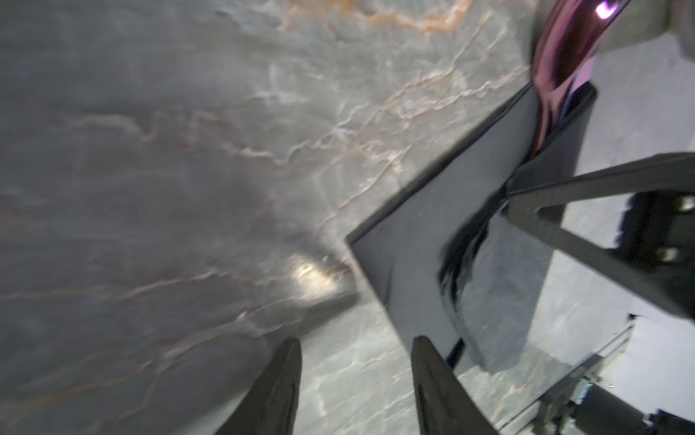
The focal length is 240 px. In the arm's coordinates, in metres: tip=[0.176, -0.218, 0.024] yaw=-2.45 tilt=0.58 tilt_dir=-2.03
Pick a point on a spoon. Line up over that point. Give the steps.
Spoon: at (580, 20)
Going straight down, the gripper lands at: (332, 332)
Gap right in the picture ≈ 0.126 m
Gap up in the picture ≈ 0.130 m
Picture right, in the arm's axes = (cos(yaw), sin(yaw)) = (cos(-2.45), sin(-2.45)) = (-0.770, -0.638)
Picture up, in the arm's axes = (-sin(yaw), cos(yaw)) = (0.638, -0.770)
Move = gap right * picture right + gap up * picture up = 0.126 * (-0.770, -0.638) + 0.130 * (0.638, -0.770) = (-0.014, -0.180) m
Target = tip + move = (0.176, -0.218) + (-0.014, -0.180) = (0.162, -0.398) m
Length of the move = sqrt((-0.014)^2 + (-0.180)^2) = 0.181 m
Lined up before moving (within 0.02 m)? 0.181 >= 0.02, so no
